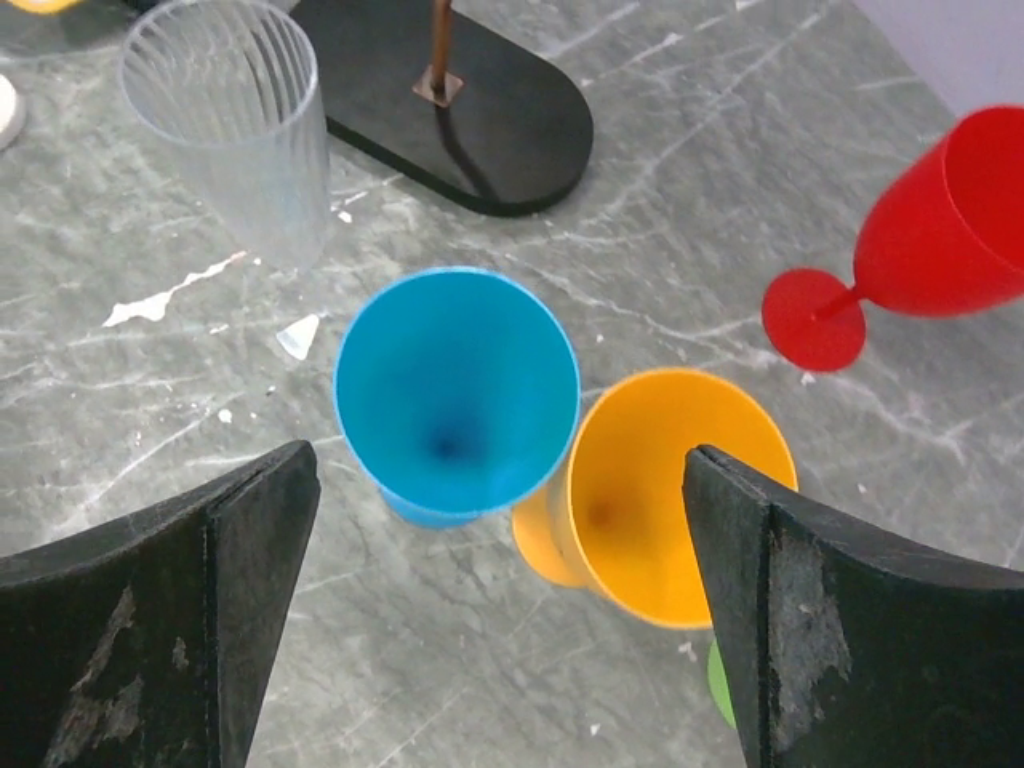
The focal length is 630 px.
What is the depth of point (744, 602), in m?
0.111
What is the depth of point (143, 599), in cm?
7.8
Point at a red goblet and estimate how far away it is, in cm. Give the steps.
Position in the image: (940, 244)
Edges: (878, 202), (972, 311)
Size in the image = √((972 − 878)² + (311 − 202)²) = 144 px
Real size ≈ 6.7 cm
Depth = focal length × real size ÷ size in the image = 630 × 6.7 ÷ 144 = 29.3 cm
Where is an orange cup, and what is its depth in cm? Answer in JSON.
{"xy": [605, 528], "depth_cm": 31.6}
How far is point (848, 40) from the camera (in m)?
0.498
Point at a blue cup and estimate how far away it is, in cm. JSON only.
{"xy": [456, 375], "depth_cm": 28.3}
